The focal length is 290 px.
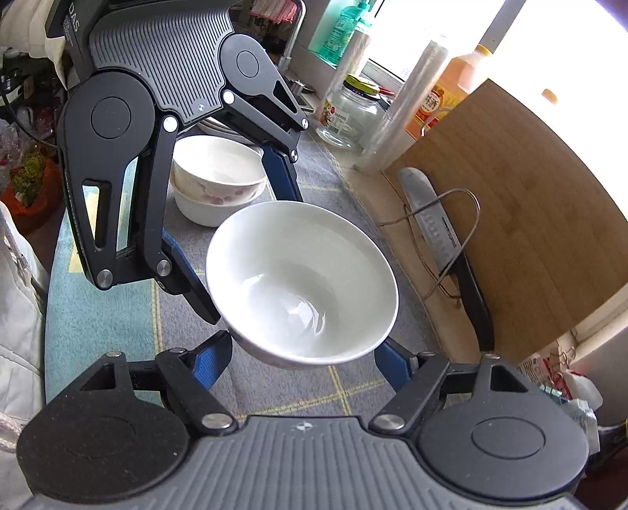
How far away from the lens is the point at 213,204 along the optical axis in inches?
10.78

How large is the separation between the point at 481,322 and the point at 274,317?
0.872 feet

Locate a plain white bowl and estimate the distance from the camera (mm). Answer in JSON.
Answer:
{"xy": [302, 283], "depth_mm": 180}

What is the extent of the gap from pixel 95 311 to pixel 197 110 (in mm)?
206

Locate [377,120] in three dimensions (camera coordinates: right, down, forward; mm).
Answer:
(156, -313, 547)

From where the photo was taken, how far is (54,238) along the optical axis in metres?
0.247

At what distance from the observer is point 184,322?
0.814ft

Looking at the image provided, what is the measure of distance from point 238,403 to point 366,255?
0.523 ft

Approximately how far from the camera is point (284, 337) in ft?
0.505

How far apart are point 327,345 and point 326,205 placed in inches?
12.30

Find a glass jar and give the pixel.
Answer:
[349,114]

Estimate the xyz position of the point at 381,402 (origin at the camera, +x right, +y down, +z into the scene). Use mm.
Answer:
(79, 136, 269)

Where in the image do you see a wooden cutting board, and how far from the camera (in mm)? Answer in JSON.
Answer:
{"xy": [522, 220], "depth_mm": 287}

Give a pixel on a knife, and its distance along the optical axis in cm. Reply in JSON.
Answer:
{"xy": [436, 232], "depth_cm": 37.0}

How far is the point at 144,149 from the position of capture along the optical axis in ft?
0.343

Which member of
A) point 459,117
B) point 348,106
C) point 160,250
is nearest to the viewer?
point 160,250

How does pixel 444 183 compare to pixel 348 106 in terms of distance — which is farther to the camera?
pixel 348 106

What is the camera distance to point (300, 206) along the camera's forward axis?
0.174 metres

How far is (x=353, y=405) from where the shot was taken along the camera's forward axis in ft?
0.846

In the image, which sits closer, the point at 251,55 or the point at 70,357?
the point at 251,55

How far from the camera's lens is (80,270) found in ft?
0.756
